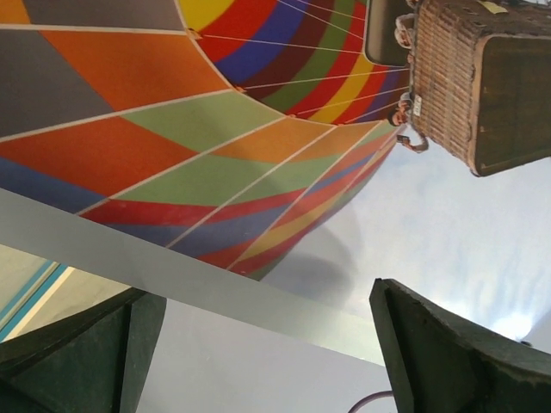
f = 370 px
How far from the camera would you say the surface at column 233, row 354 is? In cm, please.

78.0 cm

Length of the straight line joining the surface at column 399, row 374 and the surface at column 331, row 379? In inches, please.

28.9 in

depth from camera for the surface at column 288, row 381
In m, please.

0.762 m

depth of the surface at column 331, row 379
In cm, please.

75.8 cm

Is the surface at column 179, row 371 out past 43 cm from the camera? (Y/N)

Y

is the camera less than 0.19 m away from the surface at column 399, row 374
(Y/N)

Y

